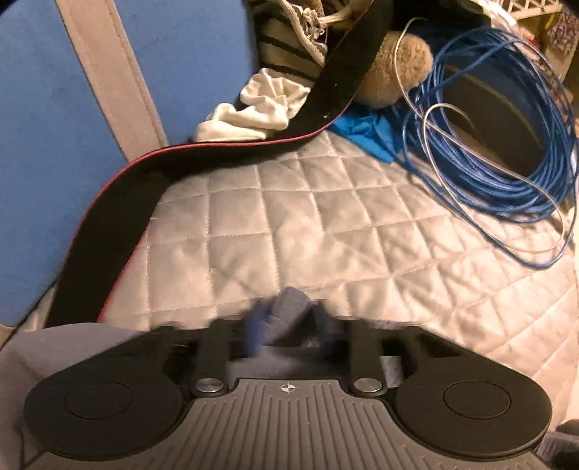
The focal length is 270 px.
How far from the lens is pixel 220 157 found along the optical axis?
222mm

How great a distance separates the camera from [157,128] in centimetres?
19.8

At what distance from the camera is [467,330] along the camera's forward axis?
17.3 cm

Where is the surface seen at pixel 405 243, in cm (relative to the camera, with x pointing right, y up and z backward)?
(10.2, 0.0, -21.6)

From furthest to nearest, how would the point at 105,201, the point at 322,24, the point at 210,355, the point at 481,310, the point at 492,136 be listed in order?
the point at 492,136
the point at 322,24
the point at 481,310
the point at 105,201
the point at 210,355

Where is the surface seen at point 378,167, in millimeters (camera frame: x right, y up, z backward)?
(99, 82, -270)

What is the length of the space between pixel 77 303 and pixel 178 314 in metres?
0.079

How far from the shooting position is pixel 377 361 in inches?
2.78

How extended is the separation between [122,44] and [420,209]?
0.998ft

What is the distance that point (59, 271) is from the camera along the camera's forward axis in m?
0.160

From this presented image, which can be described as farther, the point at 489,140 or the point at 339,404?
the point at 489,140

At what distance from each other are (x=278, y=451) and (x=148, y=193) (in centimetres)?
19.1

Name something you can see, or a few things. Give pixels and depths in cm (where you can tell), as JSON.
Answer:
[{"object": "plush toy", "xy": [394, 72], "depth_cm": 25.2}, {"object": "garment", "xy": [290, 307]}]

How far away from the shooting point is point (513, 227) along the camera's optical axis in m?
0.245

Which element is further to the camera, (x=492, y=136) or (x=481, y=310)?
(x=492, y=136)

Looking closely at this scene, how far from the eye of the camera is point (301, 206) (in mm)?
222

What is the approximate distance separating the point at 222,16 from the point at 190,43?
5.4cm

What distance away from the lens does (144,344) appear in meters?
0.077
